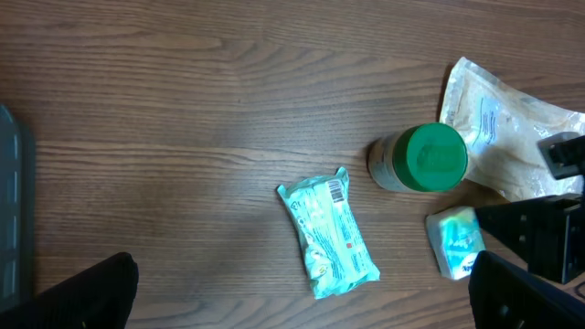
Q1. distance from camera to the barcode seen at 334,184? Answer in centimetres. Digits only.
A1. 32

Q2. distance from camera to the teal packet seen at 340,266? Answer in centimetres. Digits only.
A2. 31

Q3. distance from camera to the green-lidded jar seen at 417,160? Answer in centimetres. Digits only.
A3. 27

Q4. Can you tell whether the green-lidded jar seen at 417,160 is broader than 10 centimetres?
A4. No

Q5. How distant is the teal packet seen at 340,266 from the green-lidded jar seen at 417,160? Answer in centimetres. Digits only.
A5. 13

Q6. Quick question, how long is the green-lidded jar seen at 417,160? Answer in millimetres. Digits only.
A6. 97

